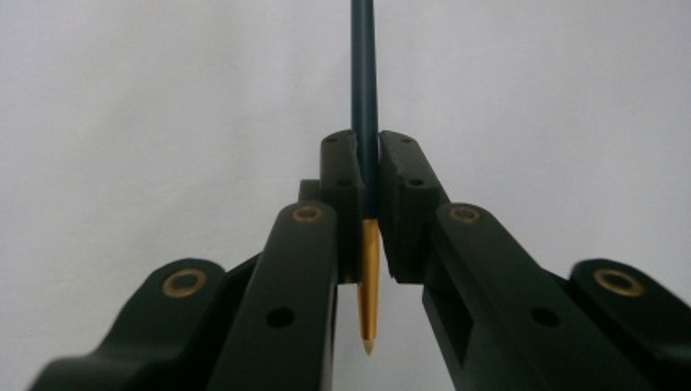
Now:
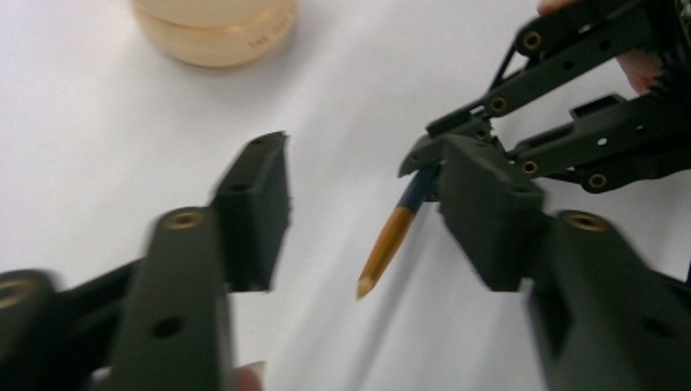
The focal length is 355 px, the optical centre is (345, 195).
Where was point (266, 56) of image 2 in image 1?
out of view
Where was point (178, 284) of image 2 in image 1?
on the gripper
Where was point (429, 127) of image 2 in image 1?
moved
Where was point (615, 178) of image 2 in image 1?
moved
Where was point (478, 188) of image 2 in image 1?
on the gripper
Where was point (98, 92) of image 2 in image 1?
out of view
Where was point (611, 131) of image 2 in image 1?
moved
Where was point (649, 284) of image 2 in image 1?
on the gripper
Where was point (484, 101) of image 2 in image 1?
moved
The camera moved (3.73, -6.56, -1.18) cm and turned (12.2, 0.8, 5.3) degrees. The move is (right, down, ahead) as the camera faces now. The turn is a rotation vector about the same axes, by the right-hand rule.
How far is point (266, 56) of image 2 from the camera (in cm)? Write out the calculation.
In image 1: out of view, so can't triangulate
Depth ≈ 23.6 cm
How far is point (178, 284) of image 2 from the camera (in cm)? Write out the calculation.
In image 1: it moves with the camera, so can't triangulate
Depth ≈ 6.2 cm
